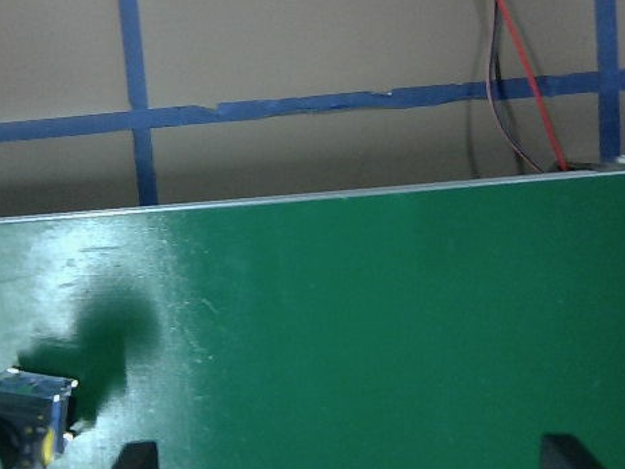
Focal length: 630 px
Input: Compare the depth of the point at <404, 263> and the point at <314, 128>. Which is farther?
Output: The point at <314, 128> is the more distant one.
Input: The point at <260, 62> is how far from the camera (cm)?
Output: Close to 31.8 cm.
Input: From the camera, how far is the point at <569, 342> (cm)?
Output: It's 25.9 cm away.
Input: Along the viewing direction, how far away is the point at <28, 330> (cm)?
Output: Maybe 27.2 cm.
Input: Could you estimate how far the point at <387, 260> is from the camera (cm)?
Output: That's 25.9 cm.
Input: Give the 3D distance separating the point at <404, 263> and the point at <569, 342>. [cm]
Output: 7.5 cm or so.
Input: What distance is there between the point at <524, 404> and the point at <28, 330> (cm)?
Output: 21.4 cm
Input: Give me the depth of the point at <524, 404>. [cm]
Output: I'd say 26.3 cm.
